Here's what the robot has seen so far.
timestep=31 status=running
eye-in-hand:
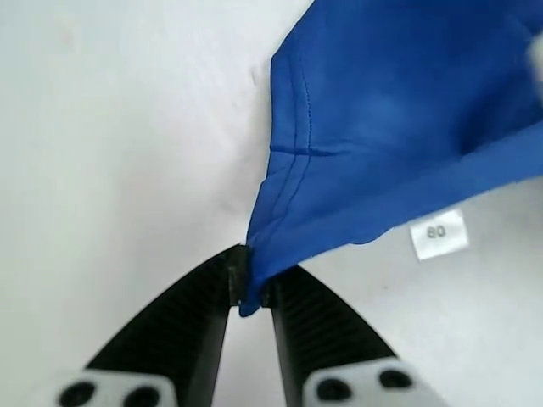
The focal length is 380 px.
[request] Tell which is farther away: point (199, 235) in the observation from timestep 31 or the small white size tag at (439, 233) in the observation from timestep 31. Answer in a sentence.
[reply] Seen from the camera, of point (199, 235) in the observation from timestep 31 and the small white size tag at (439, 233) in the observation from timestep 31 the further one is point (199, 235) in the observation from timestep 31.
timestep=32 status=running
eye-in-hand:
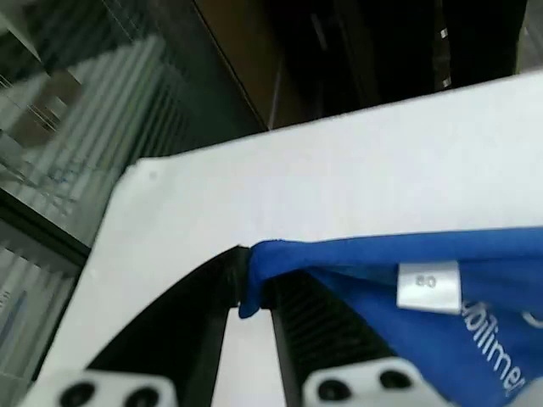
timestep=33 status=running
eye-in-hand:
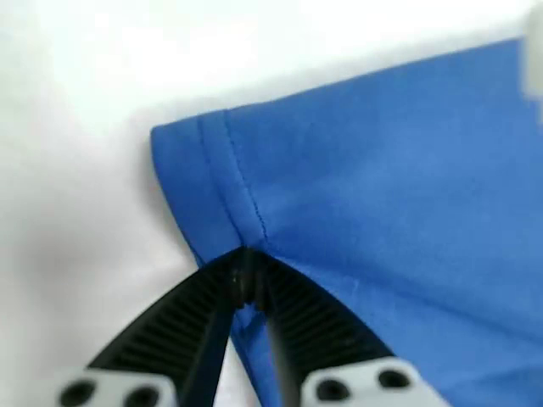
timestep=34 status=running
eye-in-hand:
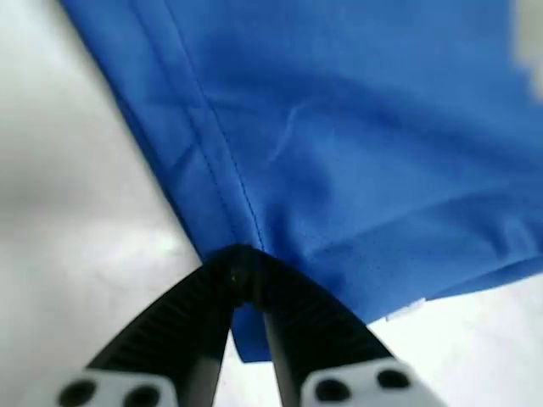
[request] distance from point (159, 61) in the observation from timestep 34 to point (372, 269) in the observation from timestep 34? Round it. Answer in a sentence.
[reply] The real-world distance between point (159, 61) in the observation from timestep 34 and point (372, 269) in the observation from timestep 34 is approximately 0.09 metres.
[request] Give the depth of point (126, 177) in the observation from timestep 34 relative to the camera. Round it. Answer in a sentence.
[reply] The camera sees point (126, 177) in the observation from timestep 34 at a depth of 0.12 metres.
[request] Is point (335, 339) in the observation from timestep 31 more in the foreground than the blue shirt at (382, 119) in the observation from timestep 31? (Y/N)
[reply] Y
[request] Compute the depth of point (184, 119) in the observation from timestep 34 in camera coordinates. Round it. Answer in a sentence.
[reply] In camera coordinates, point (184, 119) in the observation from timestep 34 has a depth of 0.12 metres.
